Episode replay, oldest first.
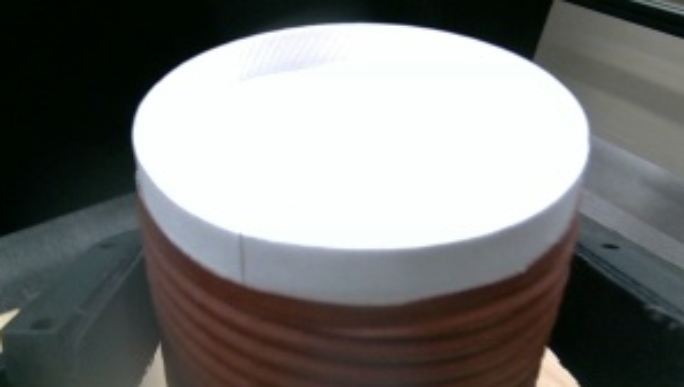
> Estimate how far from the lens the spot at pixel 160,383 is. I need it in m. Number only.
0.45
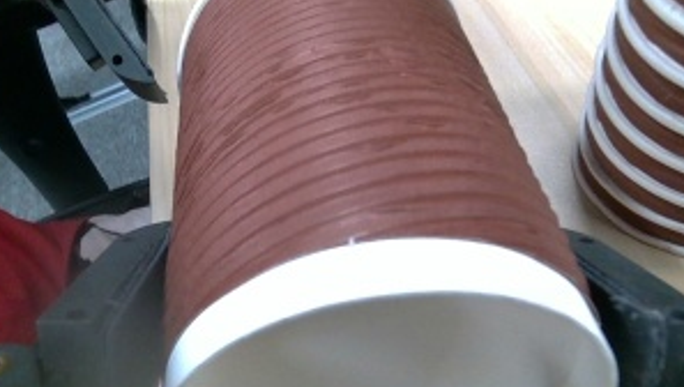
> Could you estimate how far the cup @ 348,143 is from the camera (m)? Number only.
0.06
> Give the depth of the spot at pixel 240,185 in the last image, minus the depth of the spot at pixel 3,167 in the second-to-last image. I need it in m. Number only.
-1.16
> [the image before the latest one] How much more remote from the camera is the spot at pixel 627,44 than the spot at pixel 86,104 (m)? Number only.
0.22
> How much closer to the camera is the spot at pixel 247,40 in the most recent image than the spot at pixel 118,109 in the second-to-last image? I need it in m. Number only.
1.20
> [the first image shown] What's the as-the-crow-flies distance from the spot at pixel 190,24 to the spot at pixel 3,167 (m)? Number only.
0.60
